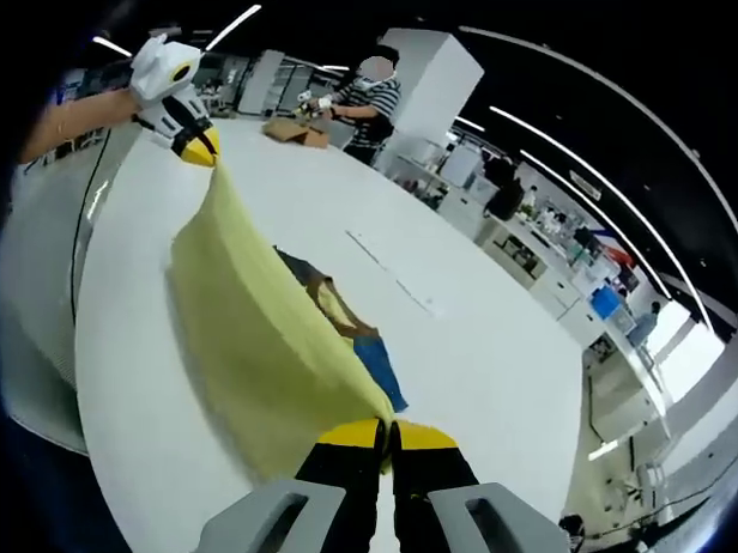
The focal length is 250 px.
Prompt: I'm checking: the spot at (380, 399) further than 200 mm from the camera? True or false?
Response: False.

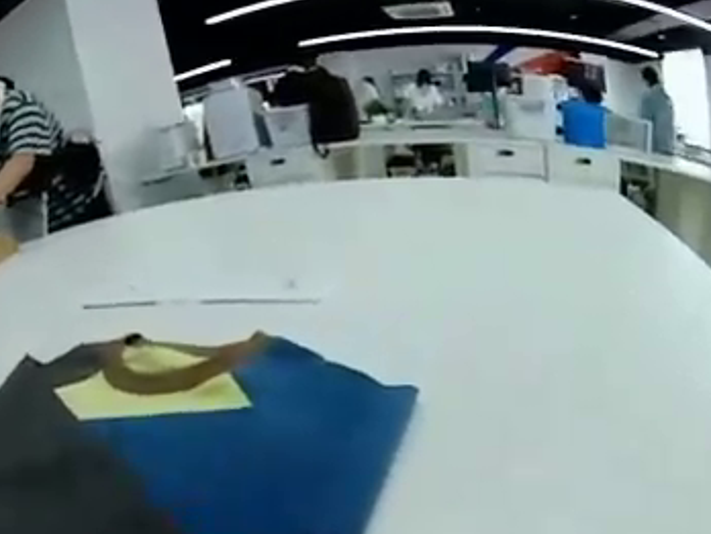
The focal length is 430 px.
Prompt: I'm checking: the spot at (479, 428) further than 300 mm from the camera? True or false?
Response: False.

